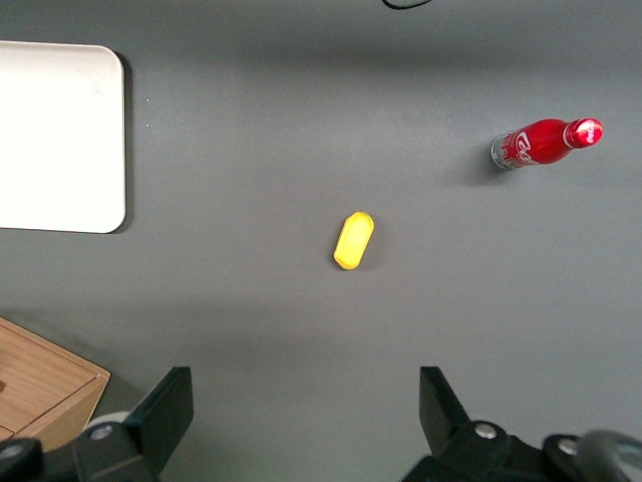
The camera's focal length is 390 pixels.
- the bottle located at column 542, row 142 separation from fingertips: 41 cm
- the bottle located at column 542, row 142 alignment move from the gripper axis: right 25 cm; up 13 cm
